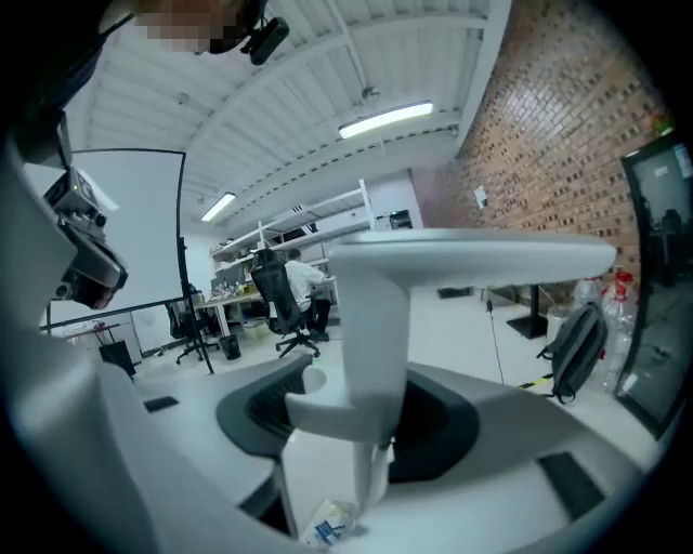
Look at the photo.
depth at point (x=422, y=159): 2366 mm.
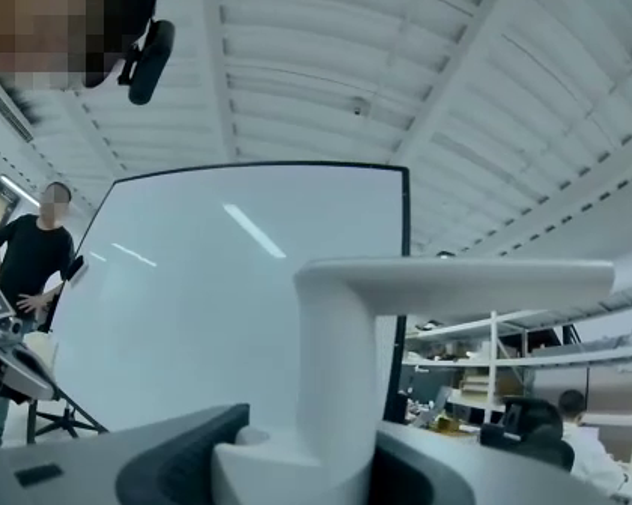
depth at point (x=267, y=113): 1759 mm.
